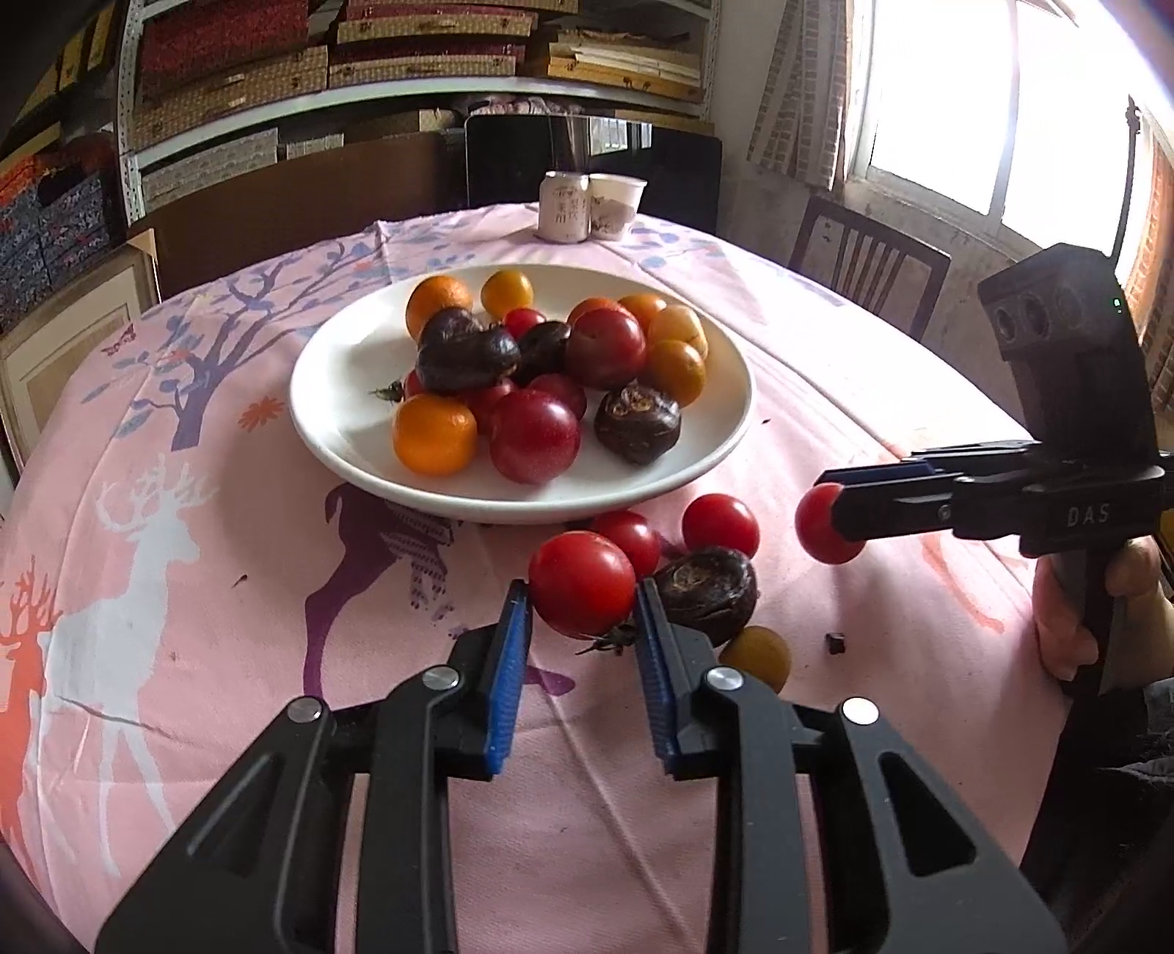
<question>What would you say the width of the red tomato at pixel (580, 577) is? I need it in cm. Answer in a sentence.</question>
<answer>For the red tomato at pixel (580, 577), the width is 2.8 centimetres.</answer>
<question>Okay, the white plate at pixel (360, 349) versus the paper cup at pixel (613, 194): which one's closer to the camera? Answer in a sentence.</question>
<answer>Depth-wise, of the white plate at pixel (360, 349) and the paper cup at pixel (613, 194), the nearer is the white plate.</answer>
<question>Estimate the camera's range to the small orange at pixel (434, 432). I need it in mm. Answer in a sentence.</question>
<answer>Seen from the camera, the small orange at pixel (434, 432) lies at a depth of 174 millimetres.</answer>
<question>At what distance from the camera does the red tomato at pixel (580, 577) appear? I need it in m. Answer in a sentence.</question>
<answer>The red tomato at pixel (580, 577) is at a depth of 0.112 metres.</answer>
